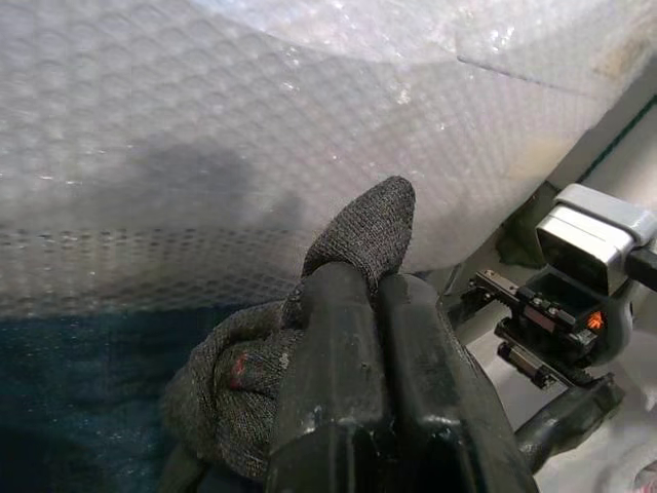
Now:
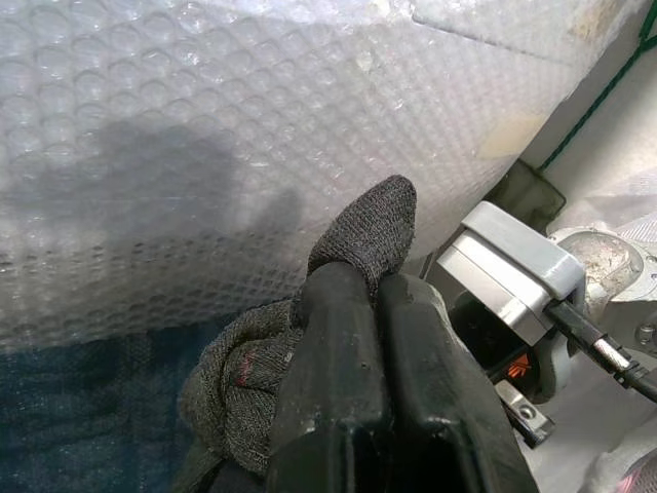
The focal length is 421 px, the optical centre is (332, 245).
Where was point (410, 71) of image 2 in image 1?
[452, 100]
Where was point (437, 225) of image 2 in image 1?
[466, 236]
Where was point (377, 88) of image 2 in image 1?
[424, 114]
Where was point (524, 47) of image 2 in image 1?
[551, 82]
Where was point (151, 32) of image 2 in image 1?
[261, 67]
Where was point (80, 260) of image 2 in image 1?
[178, 240]
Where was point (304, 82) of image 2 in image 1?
[367, 107]
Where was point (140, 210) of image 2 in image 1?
[229, 202]
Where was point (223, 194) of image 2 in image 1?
[293, 194]
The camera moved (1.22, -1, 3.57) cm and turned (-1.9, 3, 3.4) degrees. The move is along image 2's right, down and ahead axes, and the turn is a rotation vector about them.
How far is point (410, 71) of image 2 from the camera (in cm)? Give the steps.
In image 1: (452, 100)
Lens distortion: small
With the camera's turn undone = (452, 100) rotated by (1.9, -3, -3.4) degrees = (421, 80)
Parallax in x = 421 - 410 = 11 px
Pixels from centre = 421 - 332 = 89 px
Depth = (focal length × move right - pixels from centre × move ahead) / parallax = (421 × 1.22 - 89 × 3.57) / 11 = (513.62 - 317.73) / 11 = 195.89 / 11 = 17.8 cm
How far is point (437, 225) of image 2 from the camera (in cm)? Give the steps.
In image 1: (466, 236)
Lens distortion: small
With the camera's turn undone = (466, 236) rotated by (1.9, -3, -3.4) degrees = (441, 215)
Parallax in y = 215 - 225 = -10 px
Pixels from centre = 215 - 245 = -30 px
Depth = (focal length × move down - pixels from centre × move ahead) / parallax = (421 × (-1) - (-30) × 3.57) / (-10) = (-421 - (-107.1)) / (-10) = -313.9 / (-10) = 31.4 cm
